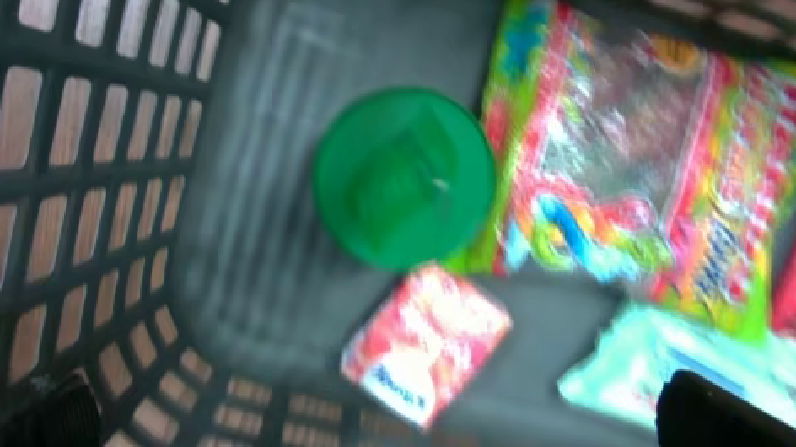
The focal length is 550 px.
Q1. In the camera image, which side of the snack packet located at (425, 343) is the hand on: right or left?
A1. left

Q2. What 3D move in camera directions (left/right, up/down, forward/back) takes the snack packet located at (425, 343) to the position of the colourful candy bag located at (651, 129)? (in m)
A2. right by 0.104 m; up by 0.101 m; back by 0.009 m

